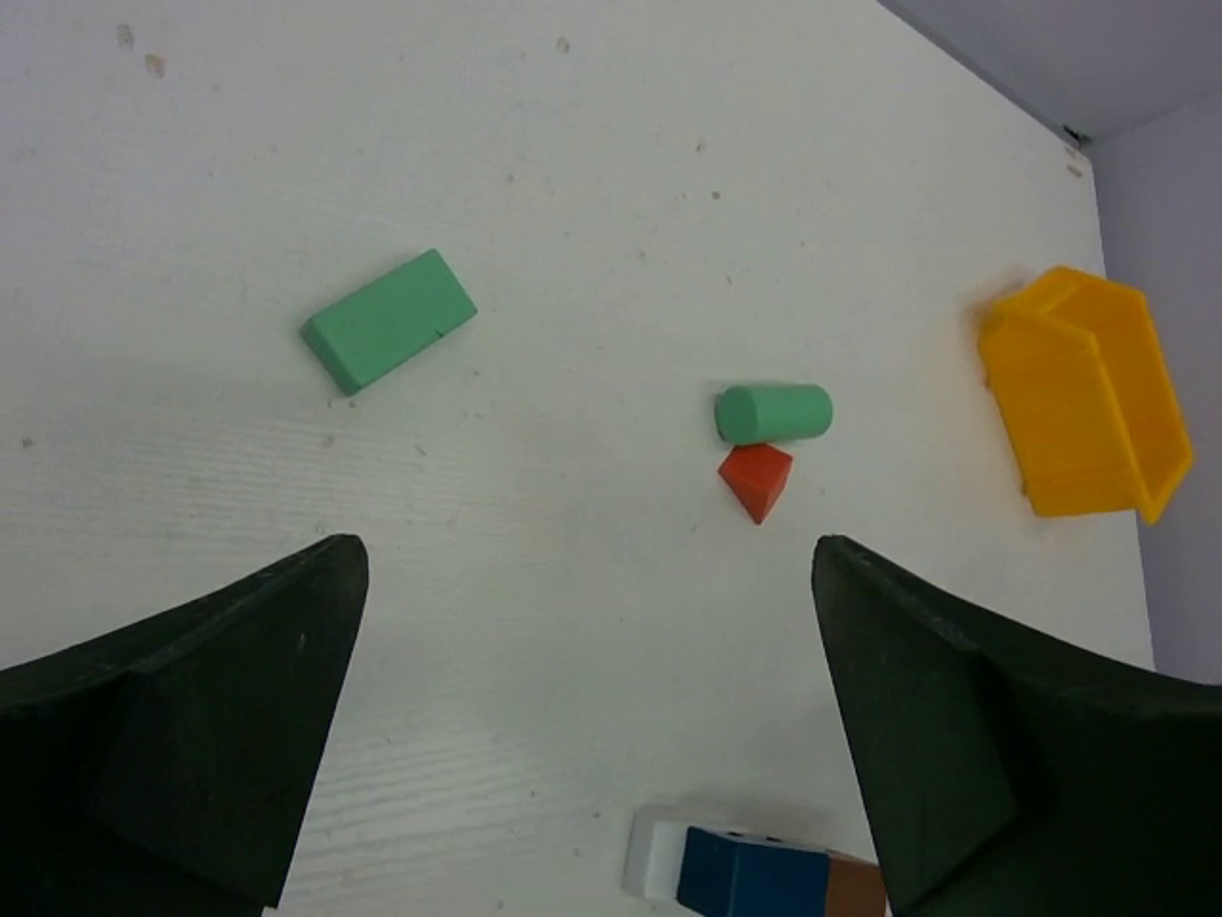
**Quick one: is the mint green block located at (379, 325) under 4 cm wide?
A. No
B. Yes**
B.

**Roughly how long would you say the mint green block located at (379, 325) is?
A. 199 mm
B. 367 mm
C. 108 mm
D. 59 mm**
D.

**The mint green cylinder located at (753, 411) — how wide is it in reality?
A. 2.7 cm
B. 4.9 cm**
A.

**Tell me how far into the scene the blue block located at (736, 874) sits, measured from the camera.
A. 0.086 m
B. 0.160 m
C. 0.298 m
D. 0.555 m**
C.

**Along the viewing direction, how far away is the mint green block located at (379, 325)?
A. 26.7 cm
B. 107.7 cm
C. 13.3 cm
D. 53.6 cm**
A.

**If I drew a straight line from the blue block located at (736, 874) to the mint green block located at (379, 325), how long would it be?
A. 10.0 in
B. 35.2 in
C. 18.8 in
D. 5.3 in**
A.

